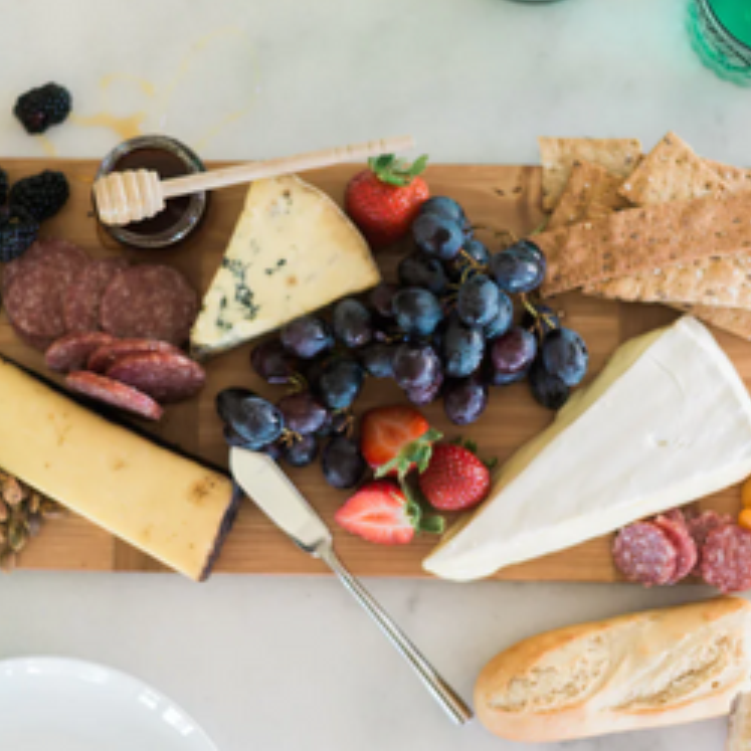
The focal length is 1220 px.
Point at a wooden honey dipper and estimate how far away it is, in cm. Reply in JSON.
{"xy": [158, 191], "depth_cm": 52.2}
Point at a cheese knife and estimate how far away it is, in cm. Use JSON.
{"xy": [324, 550], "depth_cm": 55.3}
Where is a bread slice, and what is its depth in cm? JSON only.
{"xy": [622, 674], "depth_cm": 54.3}
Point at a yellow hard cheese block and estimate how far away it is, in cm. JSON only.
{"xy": [95, 465], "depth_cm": 54.6}
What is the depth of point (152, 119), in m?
0.603
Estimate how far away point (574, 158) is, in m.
0.567
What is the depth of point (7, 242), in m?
0.546
